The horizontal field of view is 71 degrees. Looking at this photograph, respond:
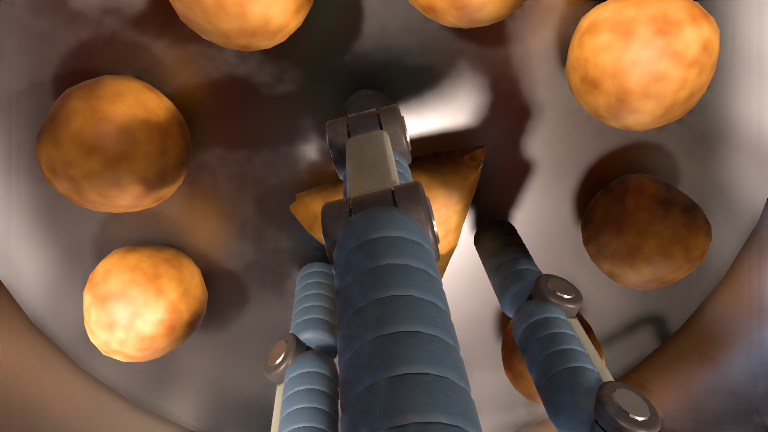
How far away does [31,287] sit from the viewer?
0.644 ft

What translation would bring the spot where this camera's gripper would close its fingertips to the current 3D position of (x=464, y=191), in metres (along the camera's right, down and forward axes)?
(0.021, -0.013, -0.008)

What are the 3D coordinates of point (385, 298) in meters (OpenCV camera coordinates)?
(0.000, 0.010, 0.068)

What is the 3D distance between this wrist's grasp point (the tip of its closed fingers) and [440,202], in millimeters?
19

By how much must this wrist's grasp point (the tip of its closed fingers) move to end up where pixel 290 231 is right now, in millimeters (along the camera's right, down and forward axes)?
(-38, 0, 17)

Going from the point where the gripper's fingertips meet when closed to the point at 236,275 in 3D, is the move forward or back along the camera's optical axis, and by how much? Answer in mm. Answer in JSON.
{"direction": "forward", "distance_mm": 25}

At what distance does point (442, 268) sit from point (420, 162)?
0.128 feet

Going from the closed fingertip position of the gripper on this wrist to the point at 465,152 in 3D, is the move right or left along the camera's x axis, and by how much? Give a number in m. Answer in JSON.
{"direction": "right", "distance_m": 0.021}

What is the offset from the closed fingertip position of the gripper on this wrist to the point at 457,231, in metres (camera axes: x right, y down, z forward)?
(0.020, -0.001, 0.001)

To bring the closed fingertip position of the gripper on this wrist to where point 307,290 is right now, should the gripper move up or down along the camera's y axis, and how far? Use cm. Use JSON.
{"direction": "down", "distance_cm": 1.9}

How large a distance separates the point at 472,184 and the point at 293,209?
0.189ft

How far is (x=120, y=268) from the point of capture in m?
0.17

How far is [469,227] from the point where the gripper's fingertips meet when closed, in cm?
3.5

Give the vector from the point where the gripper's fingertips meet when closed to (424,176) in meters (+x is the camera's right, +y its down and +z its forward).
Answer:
(0.008, -0.018, -0.008)

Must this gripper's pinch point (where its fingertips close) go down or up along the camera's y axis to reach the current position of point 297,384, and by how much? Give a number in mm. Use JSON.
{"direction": "down", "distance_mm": 40}

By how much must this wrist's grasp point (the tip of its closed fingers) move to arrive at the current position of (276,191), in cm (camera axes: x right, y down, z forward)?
(-4.1, -1.4, 0.8)

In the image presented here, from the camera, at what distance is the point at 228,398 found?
0.23 meters

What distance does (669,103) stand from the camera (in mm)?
140

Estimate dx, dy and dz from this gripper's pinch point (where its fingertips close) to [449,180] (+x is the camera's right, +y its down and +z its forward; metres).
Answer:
(0.016, -0.017, -0.009)

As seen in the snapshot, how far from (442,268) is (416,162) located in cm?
3.9
